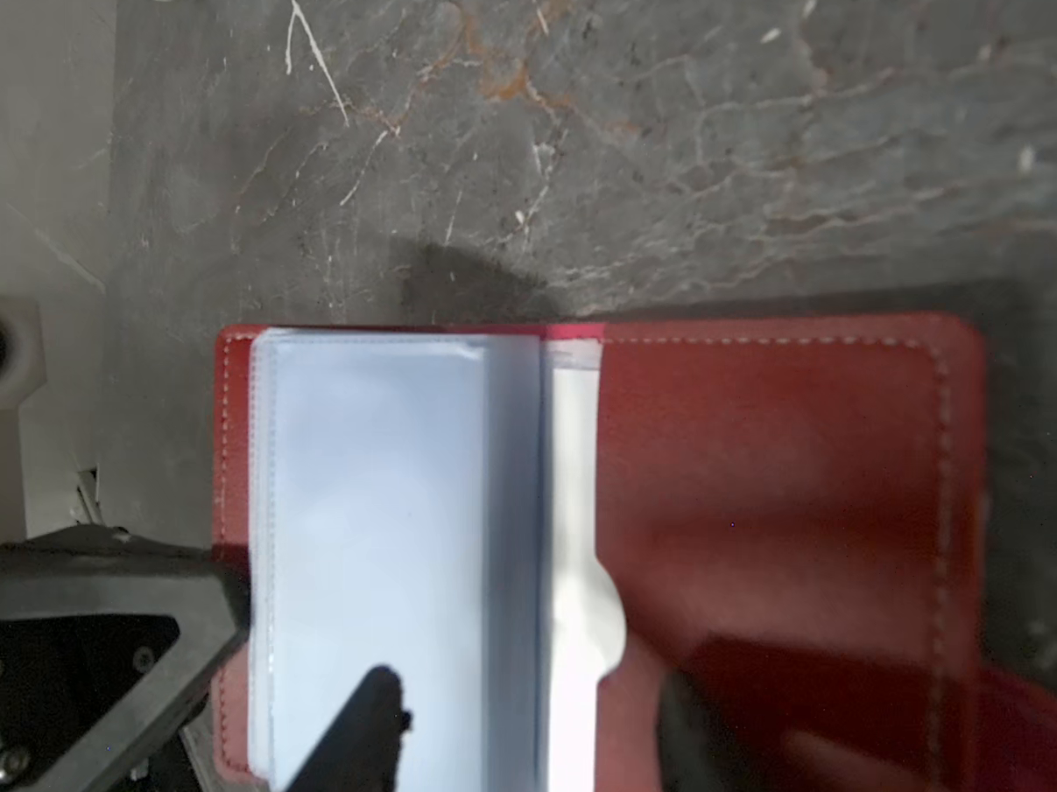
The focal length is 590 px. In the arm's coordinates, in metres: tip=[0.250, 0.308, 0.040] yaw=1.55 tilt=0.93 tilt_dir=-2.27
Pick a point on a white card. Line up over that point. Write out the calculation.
White card: pixel (569, 470)
Where the gripper would land: (601, 657)
Offset right in the image ~ -0.008 m
Offset up in the image ~ 0.032 m
Image right, in the arm's axes = (cos(yaw), sin(yaw)) = (cos(1.55), sin(1.55)) = (0.021, 1.000)
Image up, in the arm's axes = (-sin(yaw), cos(yaw)) = (-1.000, 0.021)
Move = offset right * image right + offset up * image up = -0.008 * (0.021, 1.000) + 0.032 * (-1.000, 0.021) = (-0.032, -0.007) m
Goal = tip + move = (0.250, 0.308) + (-0.032, -0.007) = (0.218, 0.301) m
Distance to move = sqrt((-0.032)**2 + (-0.007)**2) = 0.033 m
Already lined up (within 0.02 m)? 0.033 >= 0.02, so no
